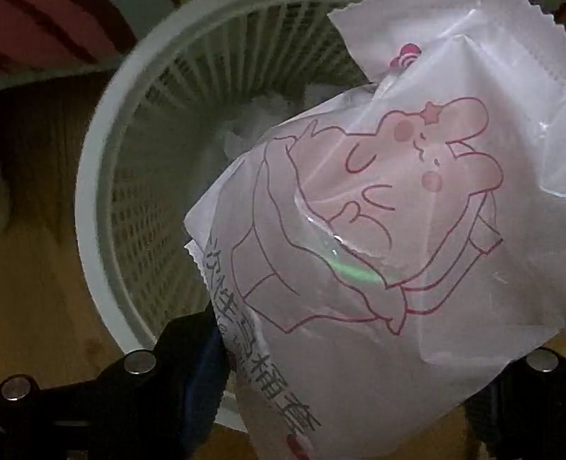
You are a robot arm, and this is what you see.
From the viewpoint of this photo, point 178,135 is eleven inches away.
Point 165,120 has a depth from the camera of nine inches.
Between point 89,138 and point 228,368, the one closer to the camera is point 228,368.
